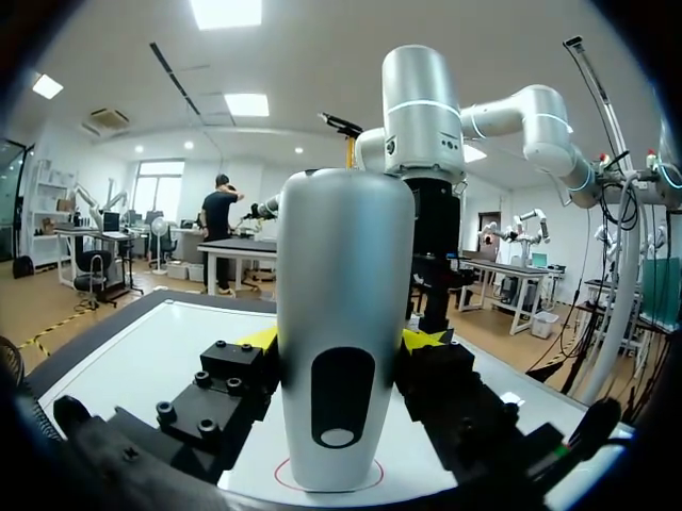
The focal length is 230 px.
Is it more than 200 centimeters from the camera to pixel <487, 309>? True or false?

True.

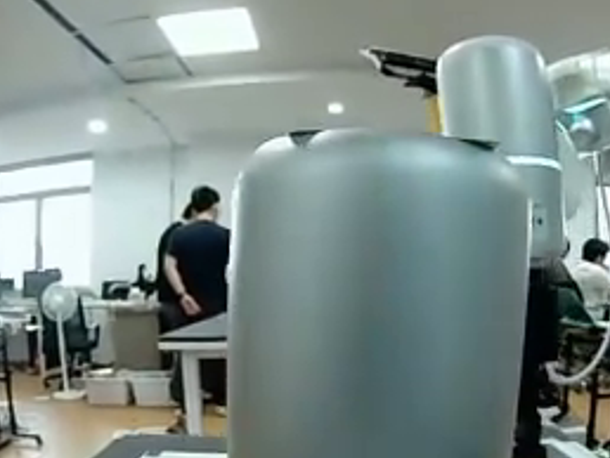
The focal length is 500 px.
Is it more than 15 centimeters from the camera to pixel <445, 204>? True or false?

False.

